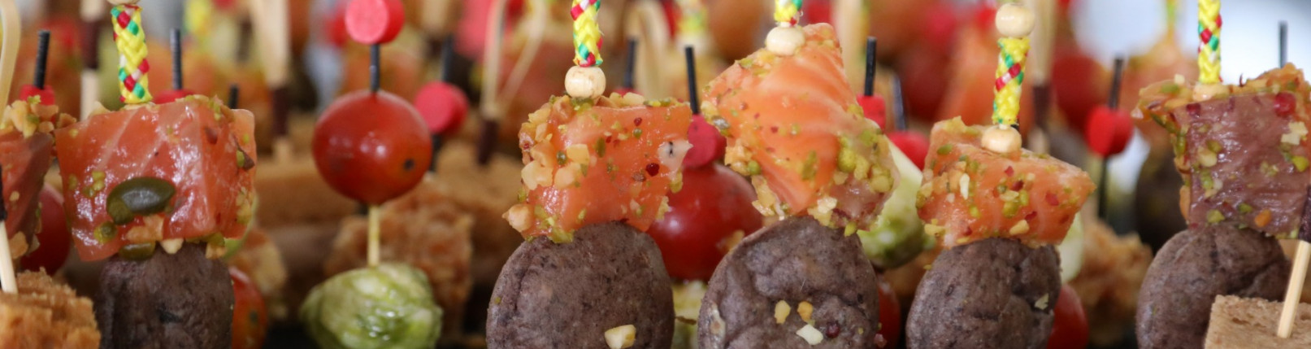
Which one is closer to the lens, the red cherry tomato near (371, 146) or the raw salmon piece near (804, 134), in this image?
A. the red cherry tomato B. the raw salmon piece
B.
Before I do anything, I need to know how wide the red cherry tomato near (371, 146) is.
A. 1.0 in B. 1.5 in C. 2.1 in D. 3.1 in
A.
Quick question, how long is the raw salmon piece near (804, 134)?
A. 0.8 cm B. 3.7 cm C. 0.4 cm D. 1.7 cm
B.
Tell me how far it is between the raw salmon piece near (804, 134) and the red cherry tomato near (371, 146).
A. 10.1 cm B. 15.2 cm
A.
